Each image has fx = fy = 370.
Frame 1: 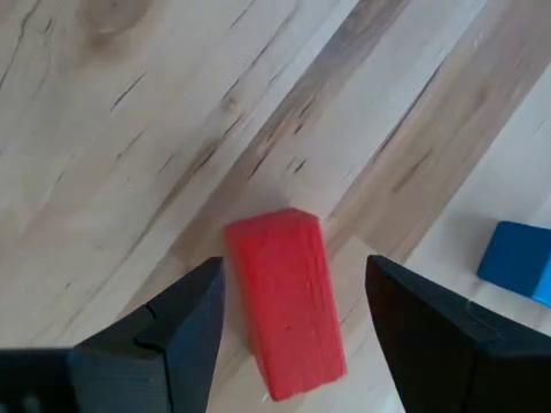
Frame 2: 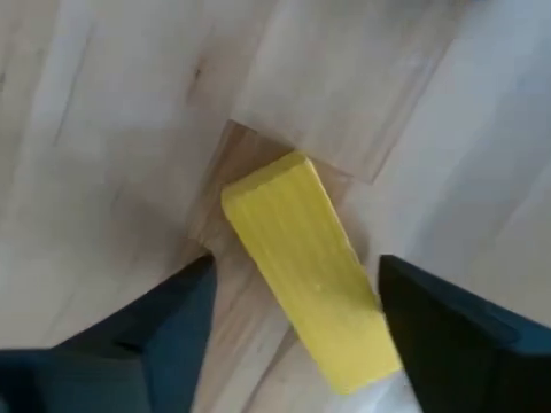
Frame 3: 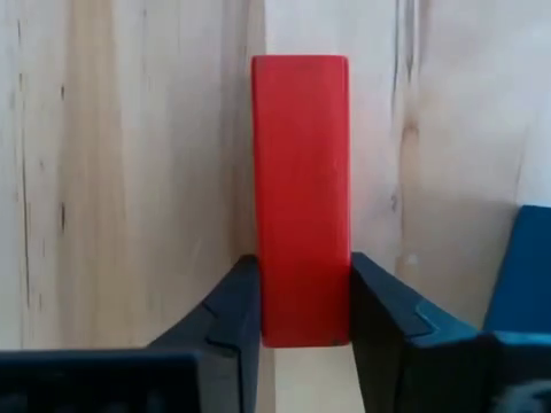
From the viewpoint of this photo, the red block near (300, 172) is nine centimetres away.
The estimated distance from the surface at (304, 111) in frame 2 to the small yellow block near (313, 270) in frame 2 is four centimetres.
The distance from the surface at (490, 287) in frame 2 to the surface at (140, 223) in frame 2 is ten centimetres.
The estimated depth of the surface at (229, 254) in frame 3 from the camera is eleven centimetres.
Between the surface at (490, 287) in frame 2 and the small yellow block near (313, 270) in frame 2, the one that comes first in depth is the small yellow block near (313, 270) in frame 2.
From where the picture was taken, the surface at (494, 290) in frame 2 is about twelve centimetres away.
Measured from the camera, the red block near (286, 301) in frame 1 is twelve centimetres away.
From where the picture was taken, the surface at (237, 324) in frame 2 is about eleven centimetres away.
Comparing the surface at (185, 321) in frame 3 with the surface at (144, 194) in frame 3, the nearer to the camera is the surface at (185, 321) in frame 3.
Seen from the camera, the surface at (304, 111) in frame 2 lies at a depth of nine centimetres.
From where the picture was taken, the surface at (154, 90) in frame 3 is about ten centimetres away.
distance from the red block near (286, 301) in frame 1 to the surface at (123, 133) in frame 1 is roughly eight centimetres
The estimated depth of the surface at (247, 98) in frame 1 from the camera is fourteen centimetres.
